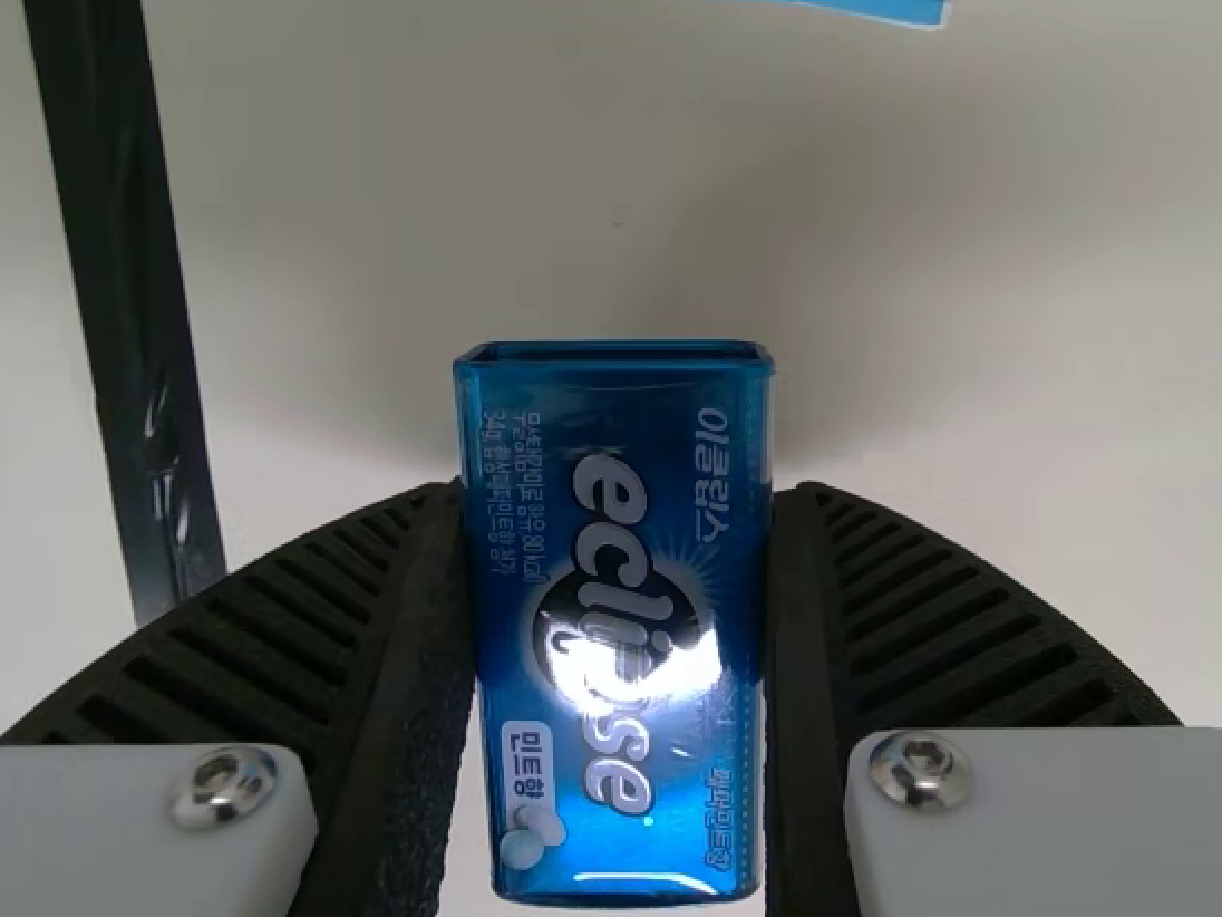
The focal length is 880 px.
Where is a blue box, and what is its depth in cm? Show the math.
Location: (623, 699)
Edges: (613, 342), (613, 906)
Span in pixels = 906 - 342 = 564 px
Real span ~ 7.4 cm
Distance = focal length * real span / span in pixels = 880 * 7.4 / 564 = 11.5 cm
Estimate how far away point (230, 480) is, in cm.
15.7
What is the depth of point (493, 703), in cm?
11.2
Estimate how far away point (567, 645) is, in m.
0.110
